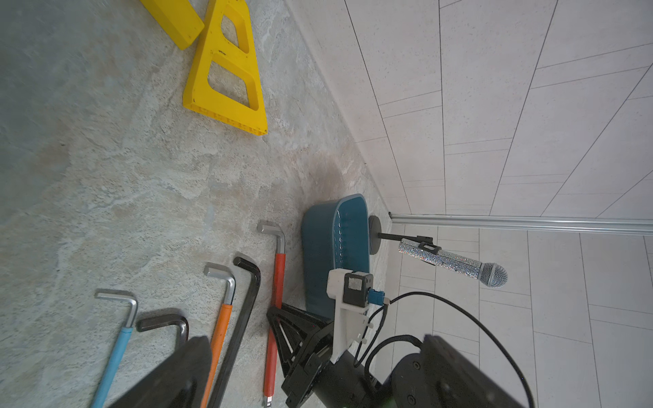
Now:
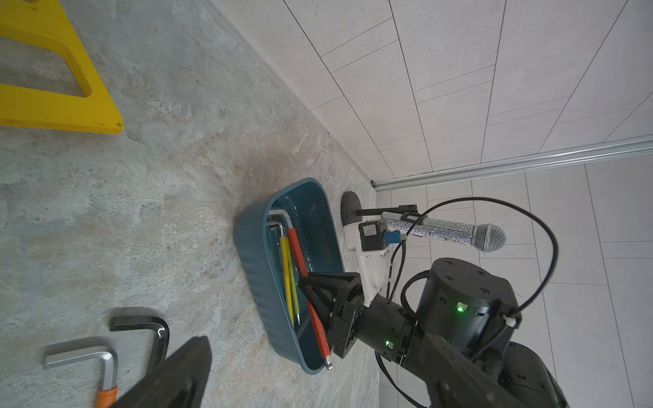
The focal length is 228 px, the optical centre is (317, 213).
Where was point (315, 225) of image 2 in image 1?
[351, 235]
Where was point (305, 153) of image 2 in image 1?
[350, 176]
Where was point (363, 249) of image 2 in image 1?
moved
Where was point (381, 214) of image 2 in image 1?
[400, 240]
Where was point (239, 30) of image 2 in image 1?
[326, 76]
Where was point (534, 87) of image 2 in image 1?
[541, 161]
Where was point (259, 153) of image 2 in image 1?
[323, 168]
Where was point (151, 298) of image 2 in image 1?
[254, 252]
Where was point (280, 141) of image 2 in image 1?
[336, 162]
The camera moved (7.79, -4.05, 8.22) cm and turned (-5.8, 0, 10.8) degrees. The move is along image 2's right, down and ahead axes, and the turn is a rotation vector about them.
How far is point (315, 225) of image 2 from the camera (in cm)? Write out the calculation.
Match in image 1: (351, 235)
Lens distortion: small
With the camera's turn undone = (351, 235) rotated by (5.8, 0, -10.8) degrees = (352, 205)
Shift in x = 352 − 315 = 37 px
Pixels from centre = 352 − 317 = 35 px
Depth = (focal length × move right − pixels from centre × move ahead) ÷ shift = (228 × 7.79 − 35 × 8.22) ÷ 37 = (1776.12 − 287.7) ÷ 37 = 1488.42 ÷ 37 = 40.2 cm
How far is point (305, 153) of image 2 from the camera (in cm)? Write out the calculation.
Match in image 1: (350, 176)
Lens distortion: small
With the camera's turn undone = (350, 176) rotated by (5.8, 0, -10.8) degrees = (341, 146)
Shift in x = 341 − 305 = 36 px
Pixels from centre = 341 − 317 = 24 px
Depth = (focal length × move right − pixels from centre × move ahead) ÷ shift = (228 × 7.79 − 24 × 8.22) ÷ 36 = (1776.12 − 197.28) ÷ 36 = 1578.84 ÷ 36 = 43.9 cm
